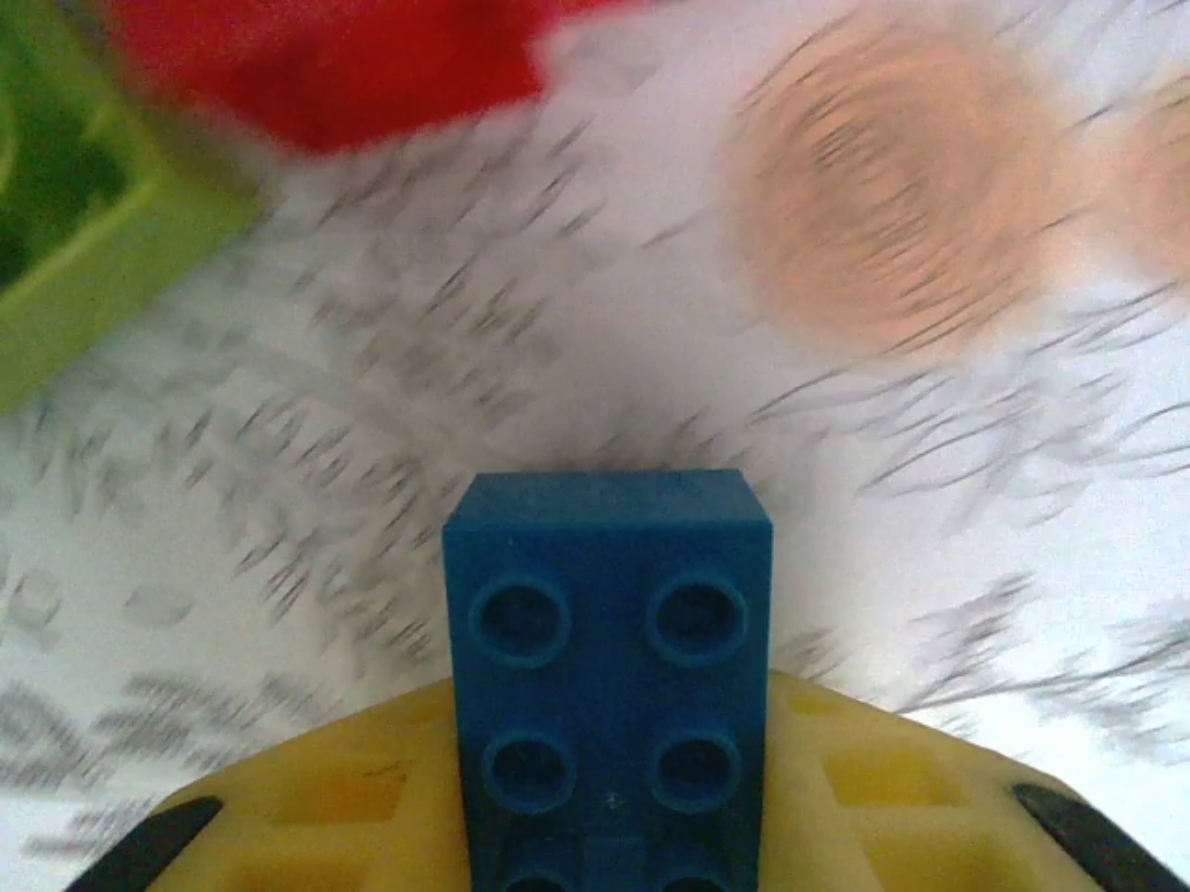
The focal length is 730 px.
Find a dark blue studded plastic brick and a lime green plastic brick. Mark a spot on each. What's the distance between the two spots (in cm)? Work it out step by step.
Dark blue studded plastic brick: at (608, 593), depth: about 6.9 cm
Lime green plastic brick: at (108, 212), depth: about 6.5 cm
Difference across the image: about 5.7 cm
Depth difference = 6.9 - 6.5 = 0.4 cm
Distance = sqrt(difference across the image^2 + depth difference^2) = sqrt(5.7^2 + 0.4^2) = 5.7 cm
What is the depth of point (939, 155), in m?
0.085
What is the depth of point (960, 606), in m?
0.094
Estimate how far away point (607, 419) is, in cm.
9.1
